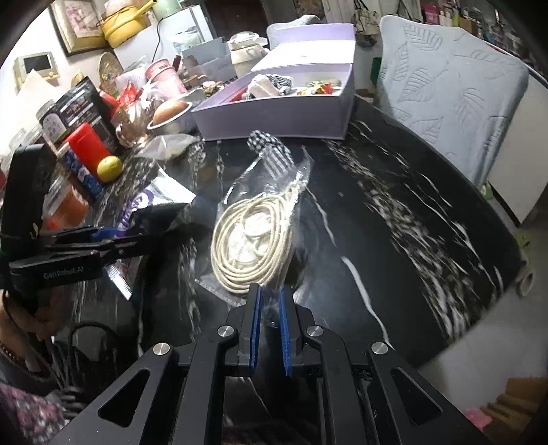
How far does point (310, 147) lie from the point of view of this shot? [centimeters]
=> about 23.0 centimeters
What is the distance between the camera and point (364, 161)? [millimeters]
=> about 197 millimeters
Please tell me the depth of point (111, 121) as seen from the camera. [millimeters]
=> about 367 millimeters
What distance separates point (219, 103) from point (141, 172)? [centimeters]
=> about 18.6 centimeters
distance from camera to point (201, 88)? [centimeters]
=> about 39.8 centimeters
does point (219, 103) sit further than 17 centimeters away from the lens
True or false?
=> true
